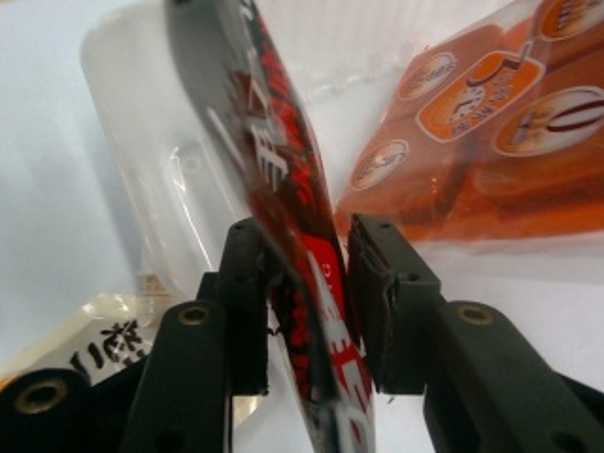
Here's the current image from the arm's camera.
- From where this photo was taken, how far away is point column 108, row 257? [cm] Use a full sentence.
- Measured from the camera, point column 108, row 257 is 22.1 cm away.
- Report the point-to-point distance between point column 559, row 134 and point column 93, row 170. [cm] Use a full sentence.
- The distance of point column 559, row 134 from point column 93, row 170 is about 23.5 cm.
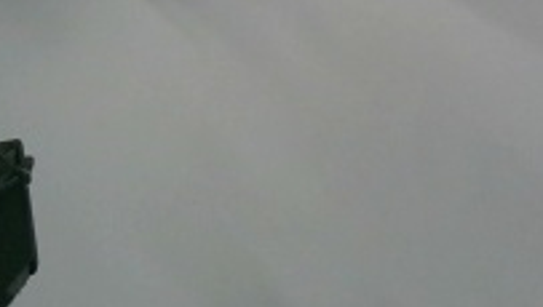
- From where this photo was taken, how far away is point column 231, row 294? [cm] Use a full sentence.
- Measured from the camera, point column 231, row 294 is 19.0 cm away.
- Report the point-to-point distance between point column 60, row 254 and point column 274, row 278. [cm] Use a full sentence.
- The distance of point column 60, row 254 from point column 274, row 278 is about 7.3 cm.
